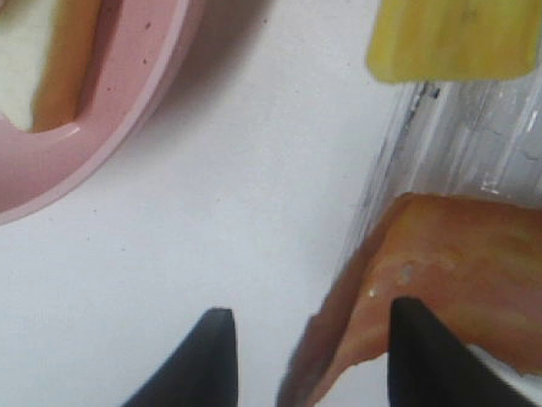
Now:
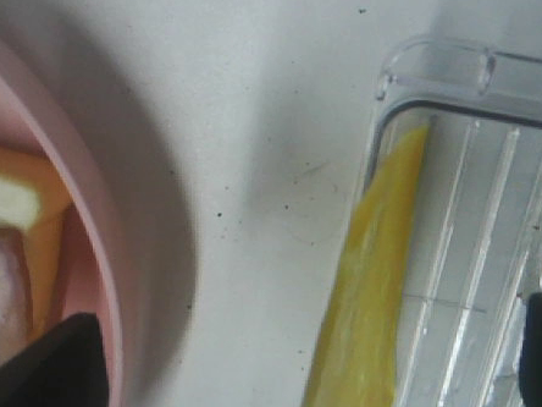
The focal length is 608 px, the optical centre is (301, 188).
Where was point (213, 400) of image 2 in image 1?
[297, 75]
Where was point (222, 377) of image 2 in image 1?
[313, 43]
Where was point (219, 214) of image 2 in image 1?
out of view
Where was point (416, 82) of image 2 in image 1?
out of view
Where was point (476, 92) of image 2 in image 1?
out of view
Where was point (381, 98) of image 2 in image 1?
out of view
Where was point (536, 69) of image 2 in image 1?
out of view
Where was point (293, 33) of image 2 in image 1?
out of view
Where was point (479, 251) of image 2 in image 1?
out of view
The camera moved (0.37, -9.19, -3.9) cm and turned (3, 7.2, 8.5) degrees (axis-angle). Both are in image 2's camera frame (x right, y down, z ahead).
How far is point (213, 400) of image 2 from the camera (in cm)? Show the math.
Match in image 1: (297, 75)
Lens distortion: small
With the camera's turn undone = (297, 75) rotated by (-3, -7.2, -8.5) degrees = (206, 114)
Shift in y = 114 - 400 = -286 px
Pixels from centre = 114 - 188 = -74 px
Depth = (focal length × move down - pixels from centre × move ahead) / shift = (608 × (-9.19) - (-74) × (-3.9)) / (-286) = (-5587.52 - 288.6) / (-286) = -5876.12 / (-286) = 20.5 cm
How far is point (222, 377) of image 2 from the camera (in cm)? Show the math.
Match in image 1: (313, 43)
Lens distortion: small
With the camera's turn undone = (313, 43) rotated by (-3, -7.2, -8.5) degrees = (218, 81)
Shift in y = 81 - 377 = -296 px
Pixels from centre = 81 - 188 = -107 px
Depth = (focal length × move down - pixels from centre × move ahead) / shift = (608 × (-9.19) - (-107) × (-3.9)) / (-296) = (-5587.52 - 417.3) / (-296) = -6004.82 / (-296) = 20.3 cm
